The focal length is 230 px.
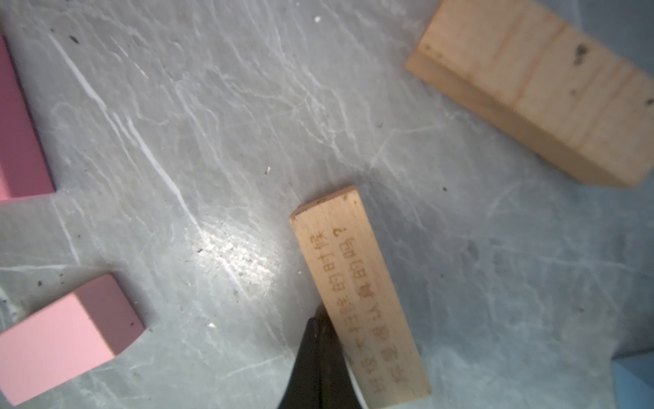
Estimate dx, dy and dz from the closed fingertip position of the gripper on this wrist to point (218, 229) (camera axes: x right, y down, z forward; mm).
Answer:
(-41, -38, 0)

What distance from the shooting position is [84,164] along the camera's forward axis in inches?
3.75

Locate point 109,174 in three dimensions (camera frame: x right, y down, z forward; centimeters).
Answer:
(-8.7, -0.9, 9.5)

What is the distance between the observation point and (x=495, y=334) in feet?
0.301

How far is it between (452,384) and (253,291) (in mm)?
92

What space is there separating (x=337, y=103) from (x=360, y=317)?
0.071 m

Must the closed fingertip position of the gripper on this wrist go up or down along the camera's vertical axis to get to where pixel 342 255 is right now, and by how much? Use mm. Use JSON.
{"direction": "up", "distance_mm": 33}

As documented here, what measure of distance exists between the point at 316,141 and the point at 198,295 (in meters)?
0.080

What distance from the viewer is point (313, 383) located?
62mm

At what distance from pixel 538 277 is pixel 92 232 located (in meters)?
0.183

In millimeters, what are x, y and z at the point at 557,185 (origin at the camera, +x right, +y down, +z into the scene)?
(84, -4, 81)

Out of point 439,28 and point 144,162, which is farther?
point 144,162

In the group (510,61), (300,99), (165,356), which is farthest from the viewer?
(165,356)

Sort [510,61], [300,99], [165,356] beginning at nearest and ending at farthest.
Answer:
[510,61]
[300,99]
[165,356]

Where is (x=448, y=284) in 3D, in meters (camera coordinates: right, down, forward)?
(0.051, 0.032, 0.090)

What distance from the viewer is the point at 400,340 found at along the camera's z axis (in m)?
0.079

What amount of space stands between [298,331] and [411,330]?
1.87 inches

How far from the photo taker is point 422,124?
8.1 cm

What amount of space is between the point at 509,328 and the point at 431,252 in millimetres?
43

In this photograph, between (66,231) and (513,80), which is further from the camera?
(66,231)

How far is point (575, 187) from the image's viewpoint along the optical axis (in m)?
0.080

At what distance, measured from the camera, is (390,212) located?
0.088 meters

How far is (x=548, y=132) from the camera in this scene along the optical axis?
0.216 ft

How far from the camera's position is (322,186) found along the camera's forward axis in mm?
89

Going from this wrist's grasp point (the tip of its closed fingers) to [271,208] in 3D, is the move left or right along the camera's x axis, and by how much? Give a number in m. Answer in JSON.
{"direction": "left", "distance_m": 0.018}

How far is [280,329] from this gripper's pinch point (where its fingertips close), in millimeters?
17

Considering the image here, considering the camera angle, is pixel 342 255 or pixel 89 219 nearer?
pixel 342 255
